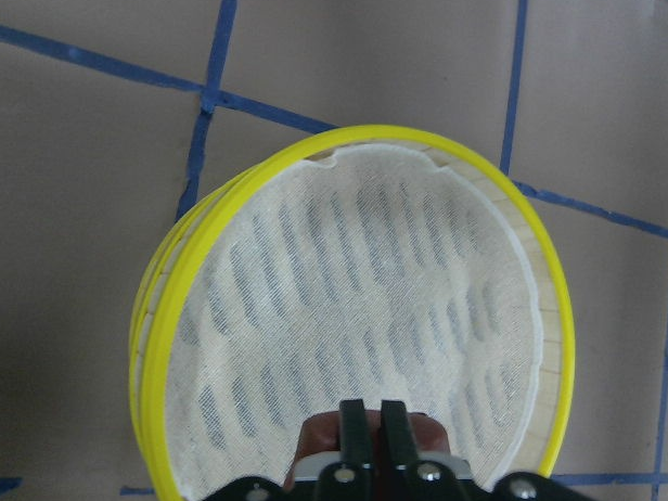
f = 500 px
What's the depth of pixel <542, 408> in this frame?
Pixel <542, 408> lies at roughly 27.7 centimeters from the camera.

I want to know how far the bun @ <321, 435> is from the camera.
Measured from the camera, the bun @ <321, 435> is 15.6 centimeters away.

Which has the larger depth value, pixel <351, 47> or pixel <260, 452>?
Of pixel <351, 47> and pixel <260, 452>, the more remote from the camera is pixel <351, 47>.

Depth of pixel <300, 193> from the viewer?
The distance between the lens and pixel <300, 193> is 24.1 centimeters.

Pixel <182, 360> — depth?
Pixel <182, 360> sits 21.8 centimeters from the camera.

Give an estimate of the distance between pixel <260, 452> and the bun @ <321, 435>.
The real-world distance between pixel <260, 452> and the bun @ <321, 435> is approximately 9.6 centimeters.

